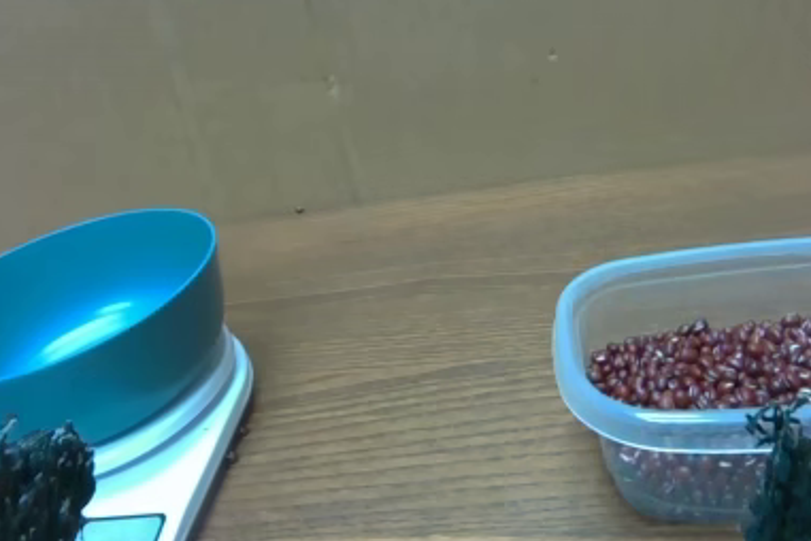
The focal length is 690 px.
Q: Counting pixel columns from the left edge, does the blue bowl at (84, 309) come after the middle column?
A: no
Q: Which way should the camera pan to push the blue bowl at (84, 309) out of the frame as quickly as possible: right or left?
A: right
